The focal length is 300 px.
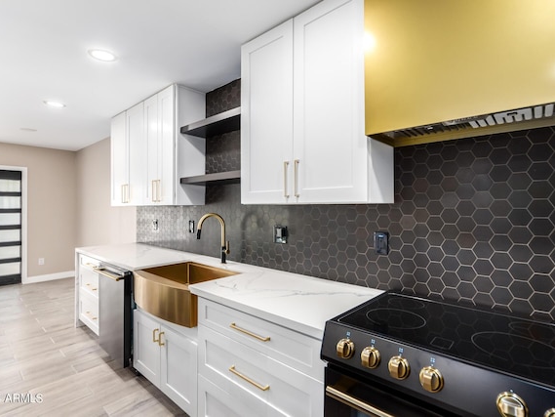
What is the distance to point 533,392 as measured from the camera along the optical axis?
26.7 inches

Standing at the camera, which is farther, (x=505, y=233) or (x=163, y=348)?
(x=163, y=348)

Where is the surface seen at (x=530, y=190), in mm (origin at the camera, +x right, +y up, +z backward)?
(1002, 69, -1158)

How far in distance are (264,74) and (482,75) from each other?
114 cm

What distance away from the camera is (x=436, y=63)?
3.42ft

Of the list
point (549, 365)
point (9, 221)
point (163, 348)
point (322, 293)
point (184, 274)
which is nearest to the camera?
point (549, 365)

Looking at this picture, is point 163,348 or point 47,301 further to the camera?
point 47,301

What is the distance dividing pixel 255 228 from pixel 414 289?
1204 millimetres

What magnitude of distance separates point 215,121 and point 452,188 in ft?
5.24

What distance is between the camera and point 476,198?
128 cm

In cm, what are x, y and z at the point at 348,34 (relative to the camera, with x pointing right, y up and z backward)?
(32, 78, -135)

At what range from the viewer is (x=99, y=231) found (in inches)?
197

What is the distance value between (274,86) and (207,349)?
1472 mm

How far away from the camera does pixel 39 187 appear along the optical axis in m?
5.46

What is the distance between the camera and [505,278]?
1212 millimetres

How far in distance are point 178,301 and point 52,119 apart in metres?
3.32

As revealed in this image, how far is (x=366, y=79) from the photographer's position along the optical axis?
1231 millimetres

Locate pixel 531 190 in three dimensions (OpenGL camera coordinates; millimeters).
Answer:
(1004, 69, -1156)

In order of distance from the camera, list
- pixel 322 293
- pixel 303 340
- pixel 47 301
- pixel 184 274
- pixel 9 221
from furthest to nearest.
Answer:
pixel 9 221, pixel 47 301, pixel 184 274, pixel 322 293, pixel 303 340

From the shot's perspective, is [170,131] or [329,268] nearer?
[329,268]

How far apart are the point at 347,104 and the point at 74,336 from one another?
11.5ft

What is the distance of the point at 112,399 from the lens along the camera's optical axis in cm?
210

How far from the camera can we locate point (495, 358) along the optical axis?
81cm
